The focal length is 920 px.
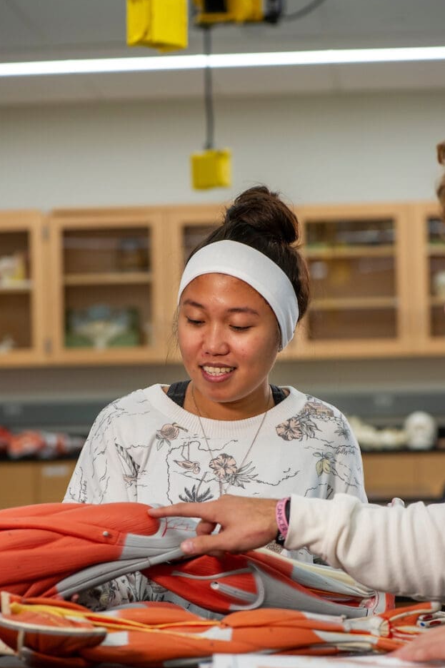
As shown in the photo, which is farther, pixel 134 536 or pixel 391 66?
pixel 391 66

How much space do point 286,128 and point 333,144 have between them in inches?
14.1

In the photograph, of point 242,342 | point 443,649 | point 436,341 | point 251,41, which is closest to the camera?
point 443,649

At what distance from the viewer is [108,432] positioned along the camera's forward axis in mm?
1706

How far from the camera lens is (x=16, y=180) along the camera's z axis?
260 inches

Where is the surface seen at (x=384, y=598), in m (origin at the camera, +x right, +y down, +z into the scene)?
(0.24, 0.40, 1.39)

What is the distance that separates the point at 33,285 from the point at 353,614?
17.0 ft

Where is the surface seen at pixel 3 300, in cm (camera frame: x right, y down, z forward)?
(-152, -23, 638)

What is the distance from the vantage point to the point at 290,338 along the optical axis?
6.10 ft

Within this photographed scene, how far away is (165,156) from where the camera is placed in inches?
258

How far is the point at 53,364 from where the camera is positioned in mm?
6342

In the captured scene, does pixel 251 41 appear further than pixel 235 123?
No

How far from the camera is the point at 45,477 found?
5.77 meters

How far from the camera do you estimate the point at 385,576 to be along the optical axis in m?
1.26

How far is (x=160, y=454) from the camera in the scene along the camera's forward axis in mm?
1700

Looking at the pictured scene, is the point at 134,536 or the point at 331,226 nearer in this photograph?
the point at 134,536

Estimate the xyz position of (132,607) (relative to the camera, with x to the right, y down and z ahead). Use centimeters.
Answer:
(-12, 36, 120)

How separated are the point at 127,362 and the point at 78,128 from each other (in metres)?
1.74

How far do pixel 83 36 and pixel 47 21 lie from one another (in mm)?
234

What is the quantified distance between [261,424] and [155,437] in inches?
8.1

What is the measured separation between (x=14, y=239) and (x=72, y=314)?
26.2 inches

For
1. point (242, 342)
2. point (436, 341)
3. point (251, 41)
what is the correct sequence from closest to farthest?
point (242, 342)
point (251, 41)
point (436, 341)

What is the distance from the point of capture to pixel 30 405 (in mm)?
6558
